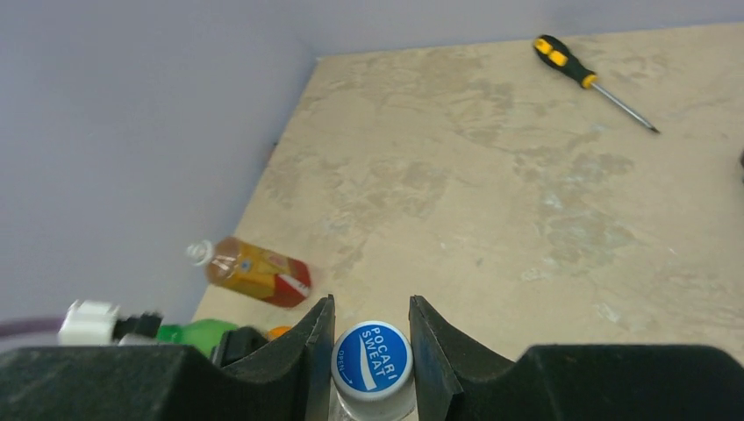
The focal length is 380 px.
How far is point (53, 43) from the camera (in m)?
0.500
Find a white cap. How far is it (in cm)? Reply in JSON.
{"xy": [200, 250], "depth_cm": 45.3}
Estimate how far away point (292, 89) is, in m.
0.793
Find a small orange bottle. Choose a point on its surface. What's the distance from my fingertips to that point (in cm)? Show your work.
Where the fingertips would meet: pixel (372, 309), depth ≈ 14.6 cm
Small orange bottle: pixel (246, 269), depth ≈ 47.9 cm
Ahead = object depth - fingertip depth = 47.9 - 14.6 = 33.3 cm
Right of the fingertips ≈ -16.3 cm
Down from the fingertips ≈ 3.3 cm
Straight-line distance = √(ahead² + right² + down²) = √(33.3² + (-16.3)² + 3.3²) = 37.2 cm
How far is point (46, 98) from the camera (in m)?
0.505
